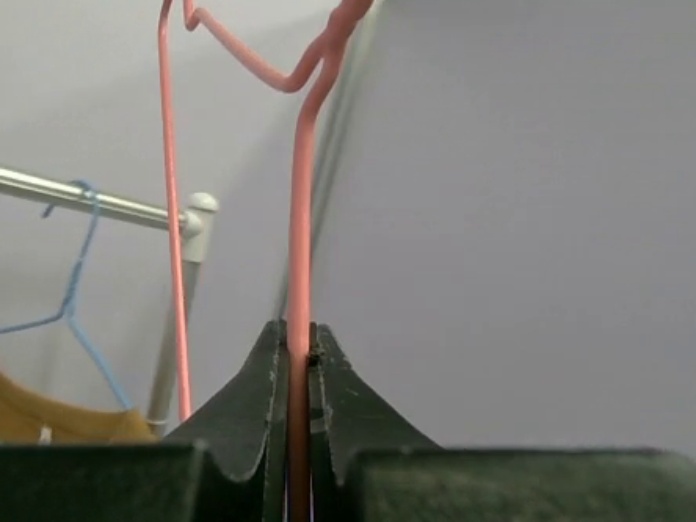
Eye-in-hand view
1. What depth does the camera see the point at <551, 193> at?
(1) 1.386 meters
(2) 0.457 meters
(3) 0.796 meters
(3) 0.796 meters
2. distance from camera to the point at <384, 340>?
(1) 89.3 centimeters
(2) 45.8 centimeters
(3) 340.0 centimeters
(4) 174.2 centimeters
(1) 89.3 centimeters
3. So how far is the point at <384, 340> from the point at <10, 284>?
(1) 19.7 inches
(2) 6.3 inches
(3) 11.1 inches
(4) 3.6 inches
(1) 19.7 inches
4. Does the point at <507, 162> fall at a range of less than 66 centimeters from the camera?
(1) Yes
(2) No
(2) No
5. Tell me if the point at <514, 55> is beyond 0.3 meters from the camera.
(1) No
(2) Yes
(2) Yes
